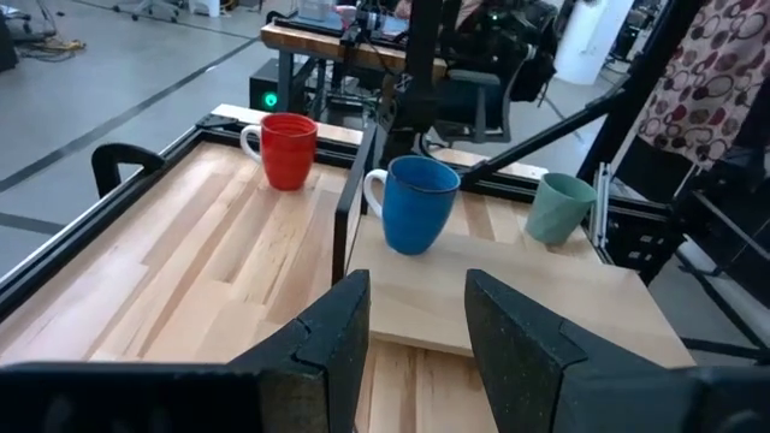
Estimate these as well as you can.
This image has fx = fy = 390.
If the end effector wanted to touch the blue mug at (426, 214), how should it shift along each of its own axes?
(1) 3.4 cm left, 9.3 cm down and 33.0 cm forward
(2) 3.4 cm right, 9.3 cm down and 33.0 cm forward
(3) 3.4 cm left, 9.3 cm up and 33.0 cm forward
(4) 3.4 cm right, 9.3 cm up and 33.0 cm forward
2
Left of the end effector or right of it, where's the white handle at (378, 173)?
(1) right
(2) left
2
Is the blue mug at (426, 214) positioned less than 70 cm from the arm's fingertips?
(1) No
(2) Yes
2
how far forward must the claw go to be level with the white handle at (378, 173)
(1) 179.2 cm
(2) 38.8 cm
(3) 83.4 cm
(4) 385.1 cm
2
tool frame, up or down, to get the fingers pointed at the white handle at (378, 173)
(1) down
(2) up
1
